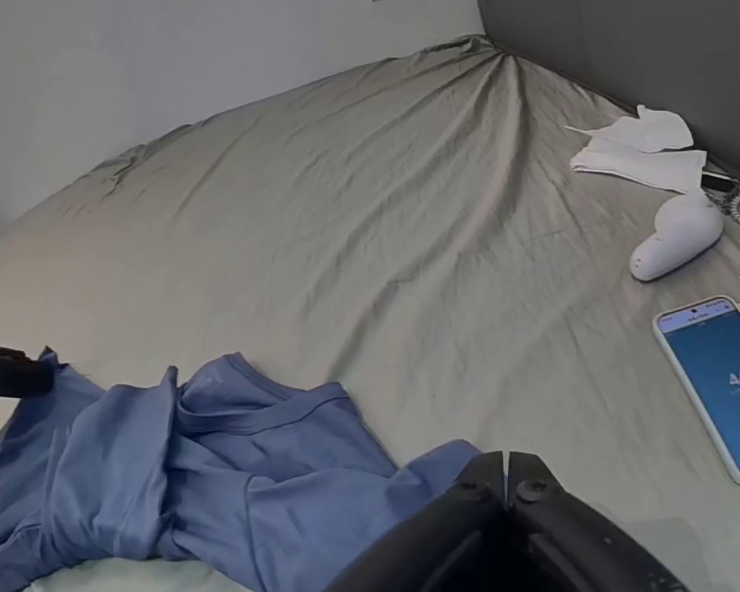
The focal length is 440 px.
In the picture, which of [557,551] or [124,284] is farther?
[124,284]

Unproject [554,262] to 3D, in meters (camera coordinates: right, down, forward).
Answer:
(0.164, -0.030, 0.374)

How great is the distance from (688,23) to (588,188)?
0.233 m

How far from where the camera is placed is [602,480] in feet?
0.738

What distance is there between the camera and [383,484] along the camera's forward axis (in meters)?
0.260

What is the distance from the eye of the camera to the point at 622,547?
5.9cm

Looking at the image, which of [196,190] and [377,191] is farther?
[196,190]

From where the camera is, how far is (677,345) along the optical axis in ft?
0.858

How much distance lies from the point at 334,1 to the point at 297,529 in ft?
4.542

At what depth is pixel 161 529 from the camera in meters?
0.275

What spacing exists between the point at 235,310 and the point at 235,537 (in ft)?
0.869

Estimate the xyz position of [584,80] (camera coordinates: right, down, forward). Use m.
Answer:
(0.355, -0.383, 0.649)

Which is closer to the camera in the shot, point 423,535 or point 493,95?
point 423,535

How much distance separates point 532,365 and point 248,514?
0.734ft

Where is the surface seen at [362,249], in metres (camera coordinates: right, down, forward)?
(-0.009, -0.051, 0.490)

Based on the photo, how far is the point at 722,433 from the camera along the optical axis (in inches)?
7.99

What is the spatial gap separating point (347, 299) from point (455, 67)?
830 mm

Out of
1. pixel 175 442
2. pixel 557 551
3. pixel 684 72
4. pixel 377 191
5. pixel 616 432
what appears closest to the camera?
pixel 557 551

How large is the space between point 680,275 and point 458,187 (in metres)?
0.291

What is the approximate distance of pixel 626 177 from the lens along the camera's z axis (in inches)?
16.90

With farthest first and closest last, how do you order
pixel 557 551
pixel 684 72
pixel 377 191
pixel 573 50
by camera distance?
pixel 573 50 > pixel 377 191 > pixel 684 72 > pixel 557 551

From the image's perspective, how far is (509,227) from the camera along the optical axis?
0.431 meters

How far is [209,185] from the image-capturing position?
825mm
